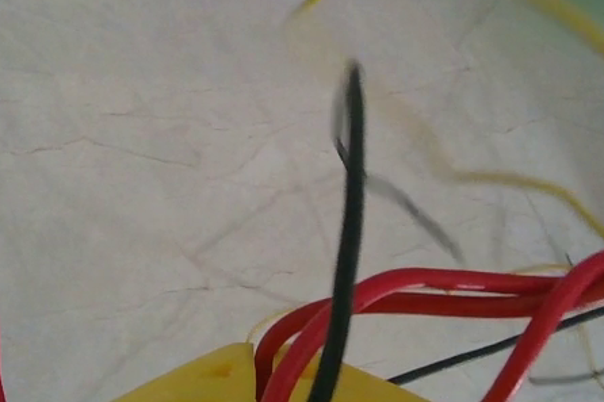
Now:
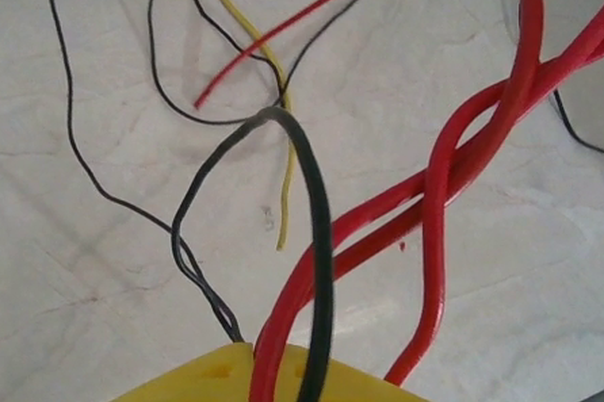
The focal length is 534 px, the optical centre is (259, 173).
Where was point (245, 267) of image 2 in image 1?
[324, 283]
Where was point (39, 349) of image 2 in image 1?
[158, 323]
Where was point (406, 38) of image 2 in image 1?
[461, 122]
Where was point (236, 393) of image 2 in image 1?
on the gripper
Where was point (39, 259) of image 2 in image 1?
[171, 247]
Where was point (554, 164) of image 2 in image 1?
[570, 242]
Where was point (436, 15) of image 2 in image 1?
[484, 109]
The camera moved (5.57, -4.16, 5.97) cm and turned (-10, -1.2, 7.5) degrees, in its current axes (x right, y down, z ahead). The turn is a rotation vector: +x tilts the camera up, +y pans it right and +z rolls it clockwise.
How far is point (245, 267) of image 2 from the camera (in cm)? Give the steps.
In image 1: (324, 283)
Lens distortion: small
Corrected for the turn = (324, 283) rotated by (10, 1.2, -7.5) degrees = (342, 179)
Disparity in x = 342 - 245 = 97 px
Pixels from centre = 342 - 259 = 83 px
Depth = (focal length · move right - pixels from centre · move ahead) / disparity = (534 · 5.57 - 83 · 5.97) / 97 = (2974.38 - 495.51) / 97 = 2478.87 / 97 = 25.6 cm
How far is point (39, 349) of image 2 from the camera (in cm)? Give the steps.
In image 1: (158, 323)
Lens distortion: small
Corrected for the turn = (158, 323) rotated by (10, 1.2, -7.5) degrees = (186, 237)
Disparity in x = 186 - 39 = 147 px
Pixels from centre = 186 - 259 = -73 px
Depth = (focal length · move right - pixels from centre · move ahead) / disparity = (534 · 5.57 - (-73) · 5.97) / 147 = (2974.38 - (-435.81)) / 147 = 3410.19 / 147 = 23.2 cm
